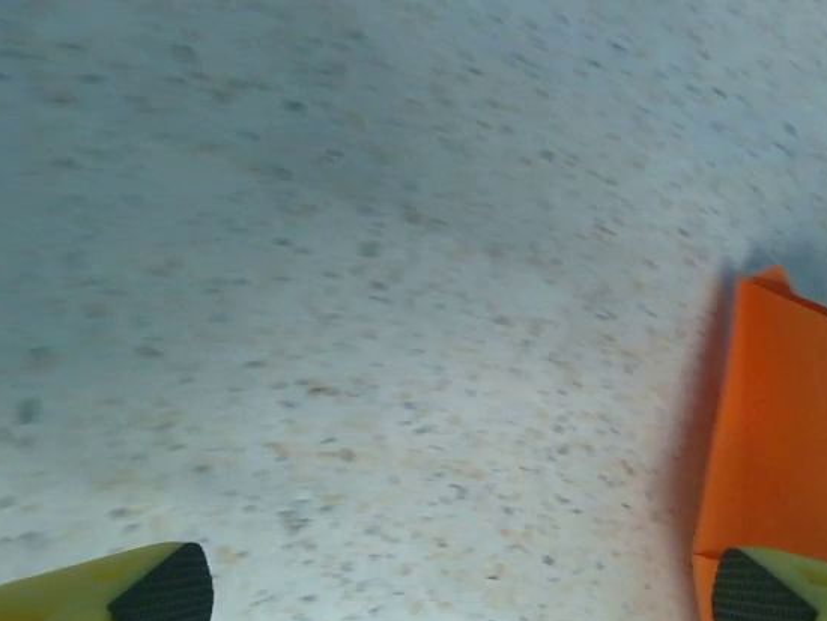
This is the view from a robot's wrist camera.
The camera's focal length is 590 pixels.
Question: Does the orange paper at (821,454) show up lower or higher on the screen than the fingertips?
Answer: higher

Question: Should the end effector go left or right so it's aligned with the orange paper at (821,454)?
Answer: right

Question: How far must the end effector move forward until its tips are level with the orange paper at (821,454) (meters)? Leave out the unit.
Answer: 0.08

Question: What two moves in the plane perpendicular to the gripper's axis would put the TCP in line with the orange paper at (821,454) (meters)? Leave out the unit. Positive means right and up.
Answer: [0.11, -0.04]

